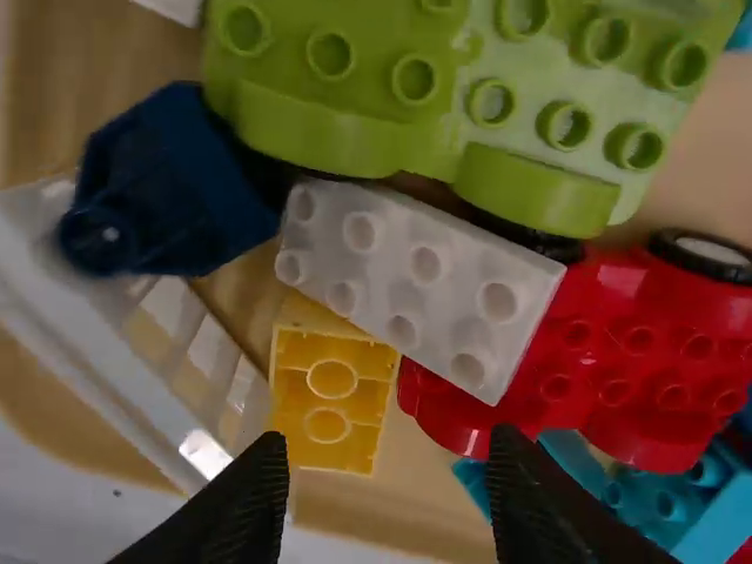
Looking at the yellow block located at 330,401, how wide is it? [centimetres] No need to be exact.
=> 3 cm, roughly.
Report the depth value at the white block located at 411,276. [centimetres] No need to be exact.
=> 10 cm from the camera.
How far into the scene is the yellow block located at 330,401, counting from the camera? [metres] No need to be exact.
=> Roughly 0.12 m.
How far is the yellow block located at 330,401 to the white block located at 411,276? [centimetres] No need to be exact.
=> My estimate is 5 cm.
